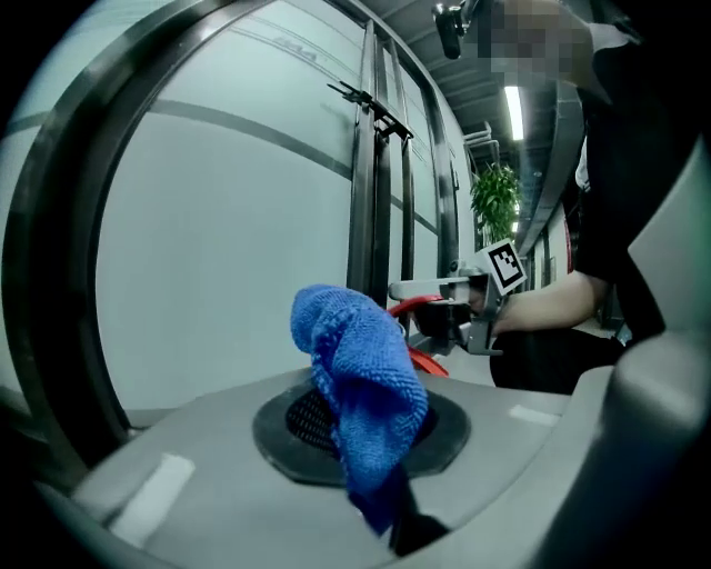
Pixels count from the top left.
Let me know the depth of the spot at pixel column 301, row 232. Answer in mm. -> 399 millimeters from the camera.
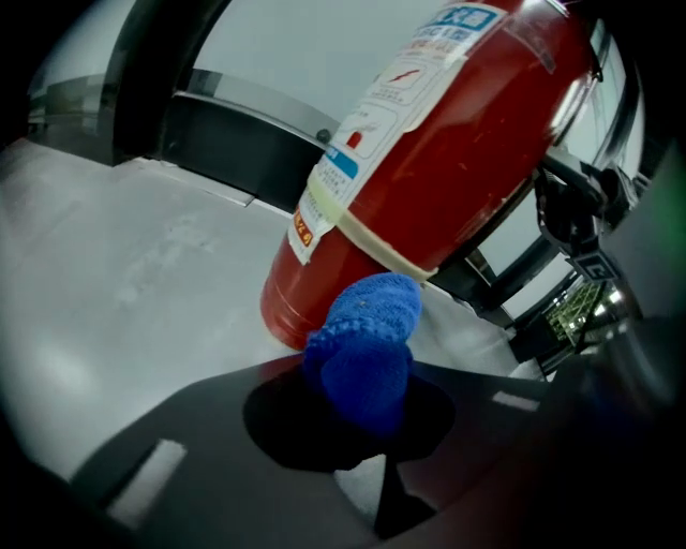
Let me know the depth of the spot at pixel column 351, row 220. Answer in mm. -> 87 millimeters from the camera.
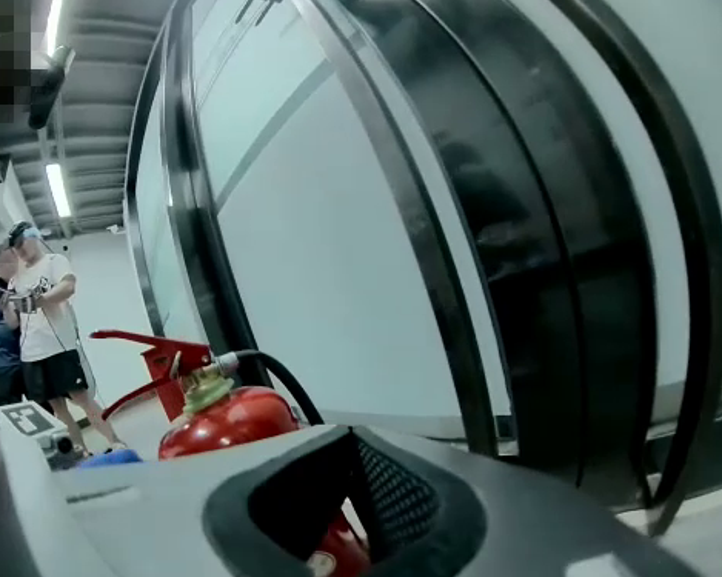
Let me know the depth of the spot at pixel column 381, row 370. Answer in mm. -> 394 millimeters from the camera.
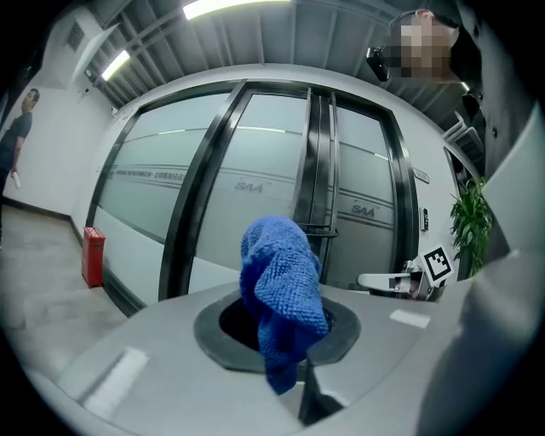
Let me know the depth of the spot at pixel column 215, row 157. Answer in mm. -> 855 millimeters from the camera.
